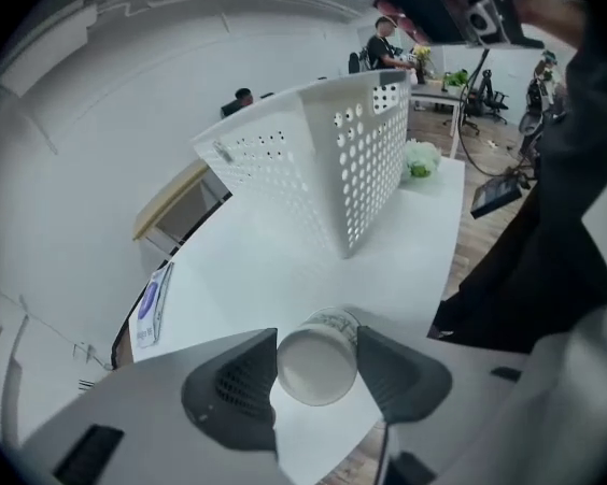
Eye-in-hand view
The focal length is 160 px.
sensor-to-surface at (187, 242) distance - 44.1 cm
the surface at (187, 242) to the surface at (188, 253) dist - 5.6 cm
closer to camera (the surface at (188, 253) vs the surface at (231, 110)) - The surface at (188, 253)
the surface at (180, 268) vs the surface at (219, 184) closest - The surface at (180, 268)
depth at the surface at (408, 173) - 27.8 cm
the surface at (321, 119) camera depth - 8.9 cm
